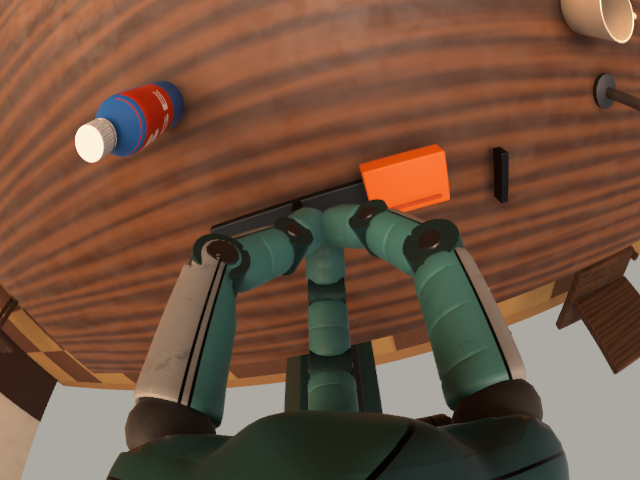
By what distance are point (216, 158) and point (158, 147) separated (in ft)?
0.255

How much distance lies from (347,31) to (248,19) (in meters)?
0.102

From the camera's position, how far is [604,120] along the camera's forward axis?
0.928ft

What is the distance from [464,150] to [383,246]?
29.9 centimetres

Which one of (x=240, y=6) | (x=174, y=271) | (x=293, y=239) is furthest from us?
(x=174, y=271)

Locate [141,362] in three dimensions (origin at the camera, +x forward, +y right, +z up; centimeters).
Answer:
(61.1, -44.7, -30.6)

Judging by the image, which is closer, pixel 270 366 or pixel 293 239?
pixel 293 239

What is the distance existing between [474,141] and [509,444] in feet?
1.197

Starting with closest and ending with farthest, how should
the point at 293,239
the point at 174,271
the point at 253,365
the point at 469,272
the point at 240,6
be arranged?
the point at 469,272 < the point at 293,239 < the point at 240,6 < the point at 174,271 < the point at 253,365

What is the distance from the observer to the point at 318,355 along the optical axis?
0.394ft

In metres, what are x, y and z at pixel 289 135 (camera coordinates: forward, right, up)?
(0.318, -0.034, 0.117)

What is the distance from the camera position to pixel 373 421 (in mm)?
29

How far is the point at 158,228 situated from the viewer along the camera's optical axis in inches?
15.13

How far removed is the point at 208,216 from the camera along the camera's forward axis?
376 millimetres

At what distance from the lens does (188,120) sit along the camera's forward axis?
11.81 inches

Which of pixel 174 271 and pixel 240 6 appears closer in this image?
pixel 240 6

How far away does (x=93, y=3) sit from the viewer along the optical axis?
19.6cm

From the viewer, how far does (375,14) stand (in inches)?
9.42

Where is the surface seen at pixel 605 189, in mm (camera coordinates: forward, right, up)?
(353, 509, 90)

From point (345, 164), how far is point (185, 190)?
0.669 feet

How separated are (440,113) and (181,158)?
31.1cm

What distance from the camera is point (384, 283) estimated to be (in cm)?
45.4

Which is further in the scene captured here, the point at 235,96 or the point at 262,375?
the point at 262,375
